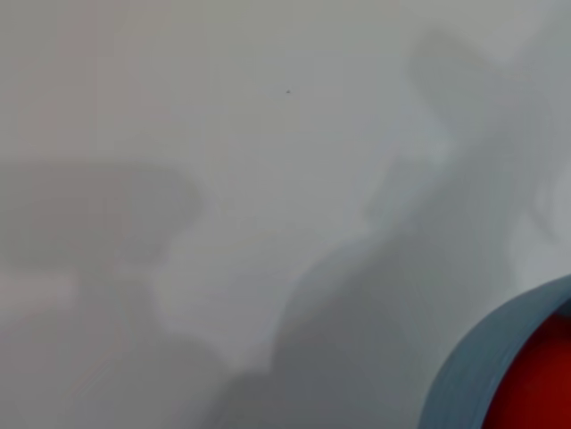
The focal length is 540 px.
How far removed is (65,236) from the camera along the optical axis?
241 mm

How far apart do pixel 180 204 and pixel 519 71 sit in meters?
0.22

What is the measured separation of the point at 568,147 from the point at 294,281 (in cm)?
18.7

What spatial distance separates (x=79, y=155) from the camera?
0.25m

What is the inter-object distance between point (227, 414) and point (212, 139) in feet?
0.42

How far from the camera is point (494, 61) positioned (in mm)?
329

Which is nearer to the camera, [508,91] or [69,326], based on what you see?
[69,326]

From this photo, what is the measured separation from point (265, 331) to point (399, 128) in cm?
13.4

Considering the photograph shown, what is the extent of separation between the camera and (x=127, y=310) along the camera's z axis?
236 millimetres

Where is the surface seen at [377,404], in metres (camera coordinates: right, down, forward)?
(0.044, 0.084, 0.246)

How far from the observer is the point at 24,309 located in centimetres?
22.7

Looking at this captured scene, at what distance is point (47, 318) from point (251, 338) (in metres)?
0.09

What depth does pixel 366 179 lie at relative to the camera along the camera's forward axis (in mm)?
283

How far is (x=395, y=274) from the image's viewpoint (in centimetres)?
26.9

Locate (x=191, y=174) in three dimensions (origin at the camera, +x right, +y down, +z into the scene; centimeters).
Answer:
(-4.3, -2.0, 26.3)

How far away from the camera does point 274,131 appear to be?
281 millimetres

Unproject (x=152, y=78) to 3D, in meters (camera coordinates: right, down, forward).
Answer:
(-0.064, -0.070, 0.276)

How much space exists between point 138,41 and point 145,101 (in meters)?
0.04

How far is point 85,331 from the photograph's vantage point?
23.0 cm
